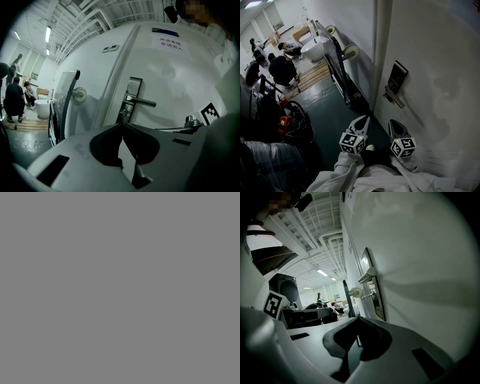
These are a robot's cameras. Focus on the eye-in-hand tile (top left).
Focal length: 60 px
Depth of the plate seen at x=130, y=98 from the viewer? 23.2 centimetres
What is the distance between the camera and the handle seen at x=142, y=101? 21.3 centimetres
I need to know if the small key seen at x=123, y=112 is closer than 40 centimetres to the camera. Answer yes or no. Yes
